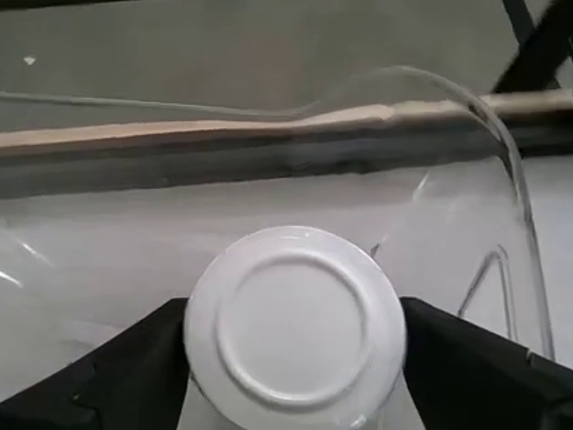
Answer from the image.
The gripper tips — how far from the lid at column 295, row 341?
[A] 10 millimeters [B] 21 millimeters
[B] 21 millimeters
